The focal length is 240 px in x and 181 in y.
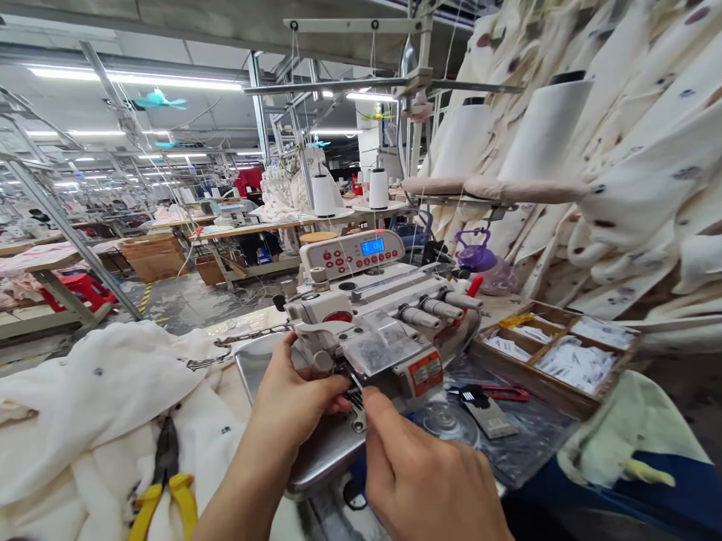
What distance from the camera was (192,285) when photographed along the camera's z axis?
2423 mm

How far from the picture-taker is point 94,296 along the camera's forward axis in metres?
2.046

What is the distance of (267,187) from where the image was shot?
7.020ft

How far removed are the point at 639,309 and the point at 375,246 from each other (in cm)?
76.8

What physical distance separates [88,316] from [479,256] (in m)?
2.876

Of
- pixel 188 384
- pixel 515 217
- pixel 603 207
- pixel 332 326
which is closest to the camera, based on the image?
pixel 332 326

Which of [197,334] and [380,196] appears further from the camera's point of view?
[380,196]

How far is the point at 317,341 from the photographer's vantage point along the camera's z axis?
0.213 m

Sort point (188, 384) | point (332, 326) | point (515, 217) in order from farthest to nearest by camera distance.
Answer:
point (515, 217), point (188, 384), point (332, 326)

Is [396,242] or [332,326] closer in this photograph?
[332,326]

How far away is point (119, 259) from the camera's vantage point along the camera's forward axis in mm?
3606

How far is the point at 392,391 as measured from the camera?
0.962 feet

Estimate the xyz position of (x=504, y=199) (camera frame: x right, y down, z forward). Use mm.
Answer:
(206, -138, 369)

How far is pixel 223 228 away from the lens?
73.60 inches

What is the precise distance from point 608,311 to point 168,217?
395.8cm

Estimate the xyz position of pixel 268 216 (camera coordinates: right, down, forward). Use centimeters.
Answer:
(-84.4, -65.4, 203.7)

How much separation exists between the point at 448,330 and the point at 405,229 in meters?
0.289

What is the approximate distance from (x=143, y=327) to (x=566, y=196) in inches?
27.54

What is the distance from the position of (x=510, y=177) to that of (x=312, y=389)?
18.50 inches

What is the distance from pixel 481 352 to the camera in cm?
38.2

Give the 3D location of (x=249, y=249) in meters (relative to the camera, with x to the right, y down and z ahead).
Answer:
(-1.087, -0.268, 2.169)

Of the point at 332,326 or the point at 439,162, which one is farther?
the point at 439,162

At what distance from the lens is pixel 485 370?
1.254ft
